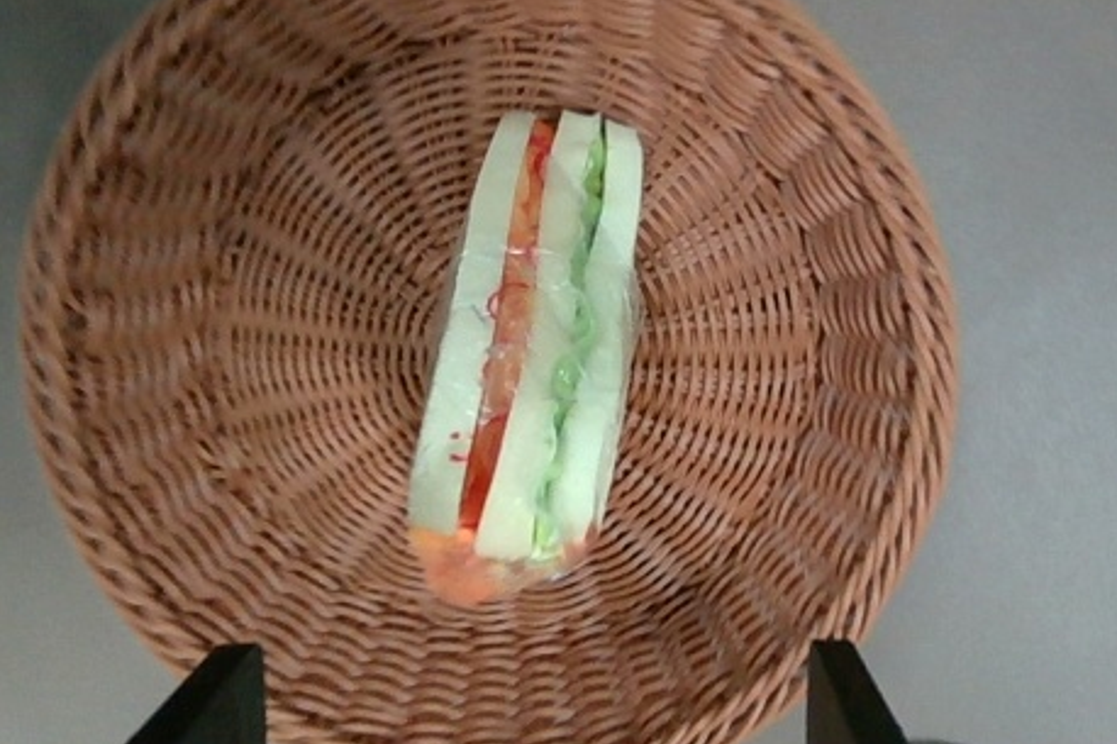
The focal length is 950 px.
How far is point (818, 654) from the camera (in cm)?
14.0
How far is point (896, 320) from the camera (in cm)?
29.5
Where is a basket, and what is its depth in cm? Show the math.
Position in the image: (176, 289)
Edge pixels: (162, 656), (811, 29)
Size in the image = √((811 - 162)² + (656 - 29)²) = 902 px
Physical size ≈ 28.4 cm
Depth = focal length × physical size / size in the image = 950 × 28.4 / 902 = 29.9 cm
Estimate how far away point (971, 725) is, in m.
0.362
